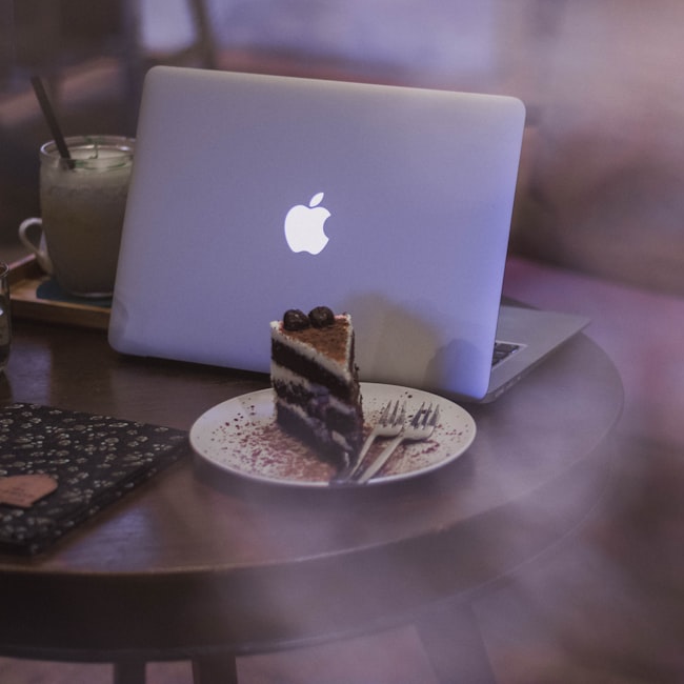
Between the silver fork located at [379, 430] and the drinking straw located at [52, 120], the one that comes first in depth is the silver fork.
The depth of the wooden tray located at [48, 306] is 1.5 m.
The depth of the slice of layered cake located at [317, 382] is 1.2 m.
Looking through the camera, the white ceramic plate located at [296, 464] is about 1.1 m away.
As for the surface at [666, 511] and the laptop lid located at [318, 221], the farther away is the surface at [666, 511].
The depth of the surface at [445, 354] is 1.3 m.
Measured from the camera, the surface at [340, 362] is 1.2 m away.
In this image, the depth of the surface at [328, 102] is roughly 1.3 m.
